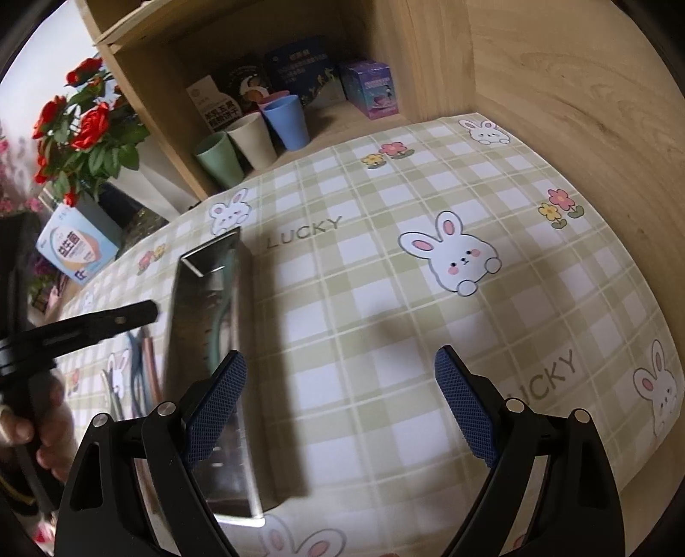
nearest pick (the point at (139, 225), the point at (326, 213)) = the point at (326, 213)
direct distance the point at (323, 78)–the point at (326, 213) = 47.2 centimetres
Euclidean distance the point at (408, 156) to the point at (458, 440) = 34.5 centimetres
front-most of the point at (373, 178), the point at (323, 78) = the point at (373, 178)
the point at (480, 346) depth (from camera) = 18.3 centimetres
